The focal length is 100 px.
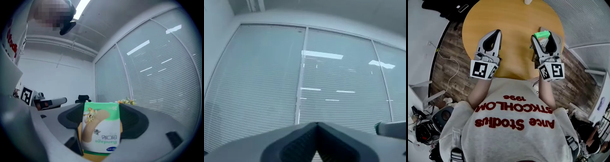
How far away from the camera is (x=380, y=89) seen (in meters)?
0.96

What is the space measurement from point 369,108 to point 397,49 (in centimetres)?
138.0

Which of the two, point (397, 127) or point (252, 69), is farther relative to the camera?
point (252, 69)

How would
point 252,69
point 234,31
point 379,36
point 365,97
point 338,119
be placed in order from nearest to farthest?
point 338,119
point 365,97
point 252,69
point 234,31
point 379,36

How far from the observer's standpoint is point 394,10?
1.40 m

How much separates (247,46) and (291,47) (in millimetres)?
556

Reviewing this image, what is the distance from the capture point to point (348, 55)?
1123 mm

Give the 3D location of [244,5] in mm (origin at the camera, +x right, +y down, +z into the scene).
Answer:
(-1220, -1428, 1454)

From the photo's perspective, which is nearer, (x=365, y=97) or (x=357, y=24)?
(x=365, y=97)

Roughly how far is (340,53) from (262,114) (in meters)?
1.08

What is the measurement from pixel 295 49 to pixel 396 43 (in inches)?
74.43

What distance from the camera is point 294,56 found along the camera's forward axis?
108.6 centimetres

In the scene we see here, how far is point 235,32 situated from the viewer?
1.19 meters

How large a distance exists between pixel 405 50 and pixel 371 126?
1.68 meters

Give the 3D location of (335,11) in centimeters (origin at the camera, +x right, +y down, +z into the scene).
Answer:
(53.3, -125.4, 148.4)

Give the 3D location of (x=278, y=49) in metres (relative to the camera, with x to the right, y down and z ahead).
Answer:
(-0.318, -0.364, 1.111)

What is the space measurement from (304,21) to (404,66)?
1.77m

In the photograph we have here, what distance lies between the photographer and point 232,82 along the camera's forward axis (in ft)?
3.05

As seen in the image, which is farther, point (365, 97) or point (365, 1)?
point (365, 1)

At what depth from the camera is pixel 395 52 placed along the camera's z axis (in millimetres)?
1224

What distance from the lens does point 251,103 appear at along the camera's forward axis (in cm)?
86.9

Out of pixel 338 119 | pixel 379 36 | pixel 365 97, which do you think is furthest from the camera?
pixel 379 36

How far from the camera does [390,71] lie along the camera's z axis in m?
1.06
